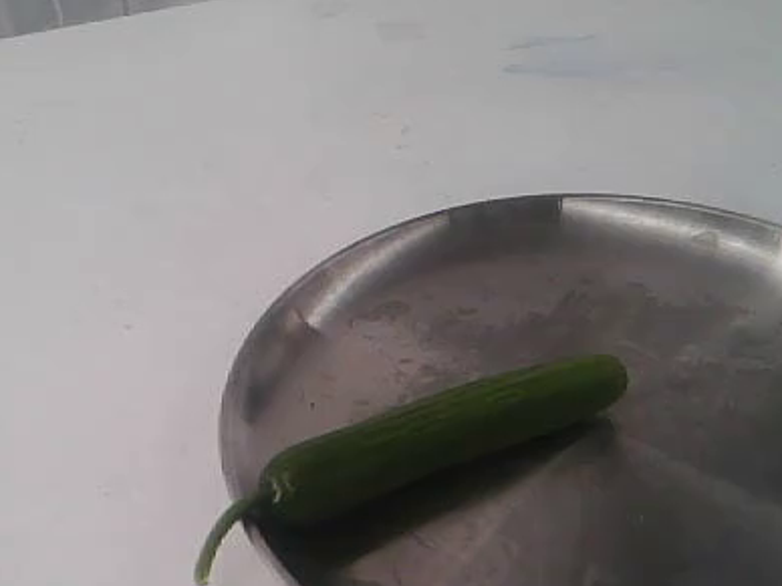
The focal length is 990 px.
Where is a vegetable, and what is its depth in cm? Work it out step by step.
Pixel: (438, 440)
Edges: (213, 529), (618, 359)
Apparent span = √((618 − 213)² + (529 − 359)²) = 439 px
Physical span ≈ 14.6 cm
Distance = focal length × physical span ÷ apparent span = 990 × 14.6 ÷ 439 = 32.9 cm
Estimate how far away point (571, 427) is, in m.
0.33
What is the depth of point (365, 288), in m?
0.39
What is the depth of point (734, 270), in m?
0.38
